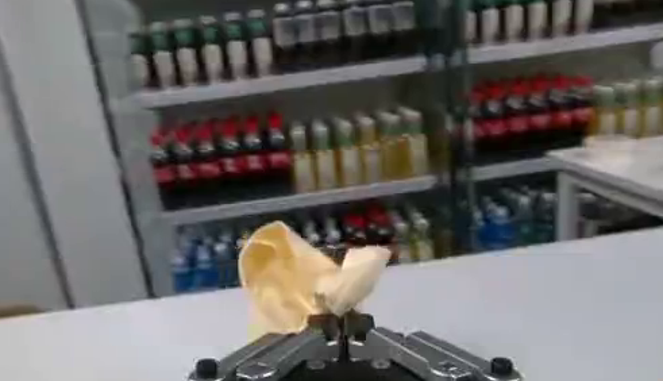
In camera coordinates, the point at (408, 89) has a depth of 63.1 inches.
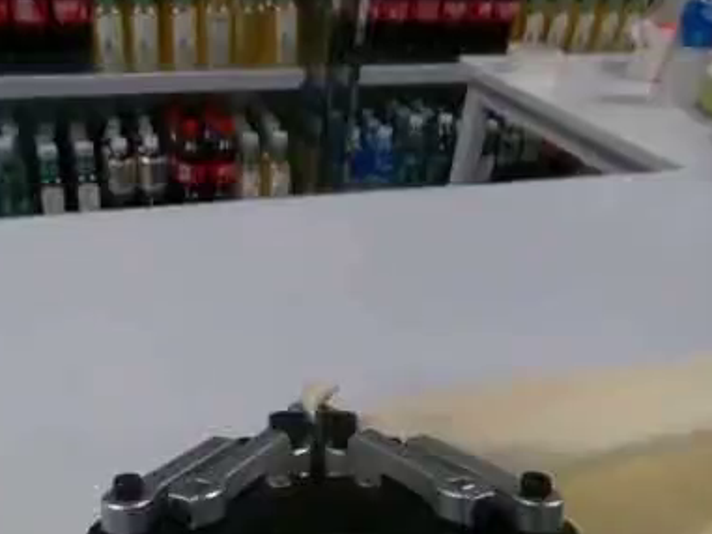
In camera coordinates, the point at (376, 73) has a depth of 54.3 inches.
